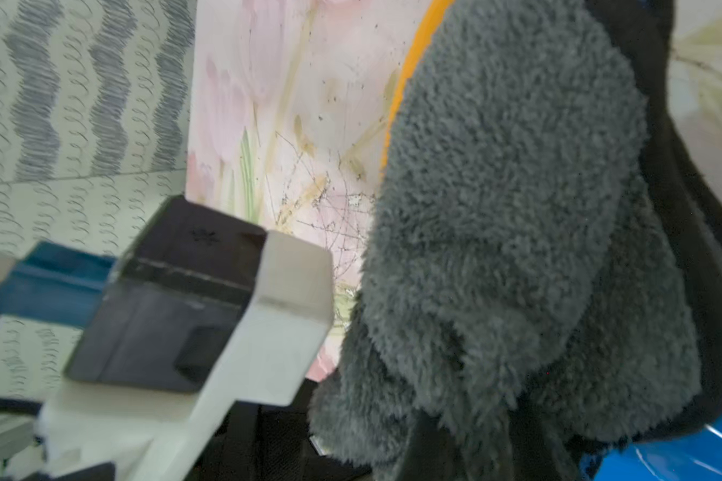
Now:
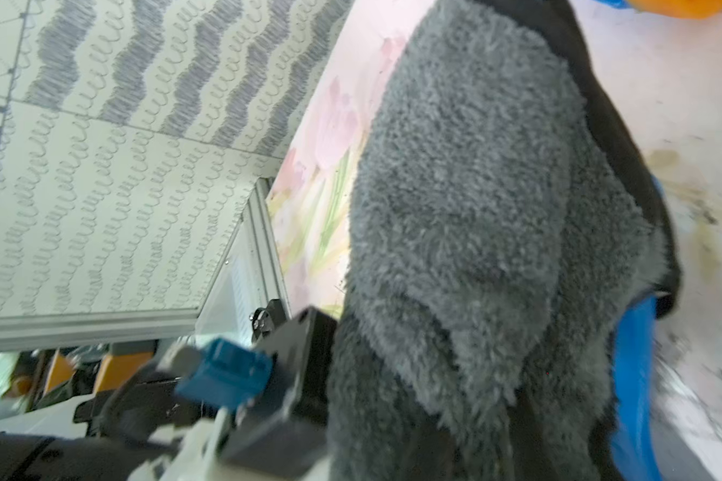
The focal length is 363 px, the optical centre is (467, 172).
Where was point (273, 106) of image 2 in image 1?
[153, 113]
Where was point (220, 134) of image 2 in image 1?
[99, 162]
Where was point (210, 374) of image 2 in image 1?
moved
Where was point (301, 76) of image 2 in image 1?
[173, 69]
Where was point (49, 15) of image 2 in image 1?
out of view
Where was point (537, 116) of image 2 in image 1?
moved
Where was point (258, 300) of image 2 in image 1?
hidden
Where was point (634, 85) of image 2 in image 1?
out of view
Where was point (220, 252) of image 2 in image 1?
hidden
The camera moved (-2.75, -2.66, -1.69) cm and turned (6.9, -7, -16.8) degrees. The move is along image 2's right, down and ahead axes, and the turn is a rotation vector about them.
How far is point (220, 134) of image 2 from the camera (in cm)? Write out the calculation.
Same point in image 1: (99, 162)
Lens distortion: small
With the camera's turn undone = (99, 162) rotated by (-6.9, 7, 16.8) degrees = (192, 116)
Parallax in x = 192 - 220 = -28 px
Pixels from centre = 192 - 467 = -275 px
Depth = (focal length * move right - pixels from centre * move ahead) / parallax = (363 * (-2.75) - (-275) * (-1.69)) / (-28) = (-998.25 - 464.75) / (-28) = -1463 / (-28) = 52.2 cm
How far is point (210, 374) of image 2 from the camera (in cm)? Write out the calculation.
Same point in image 1: it moved, so can't triangulate
Depth by eye: about 8.9 cm
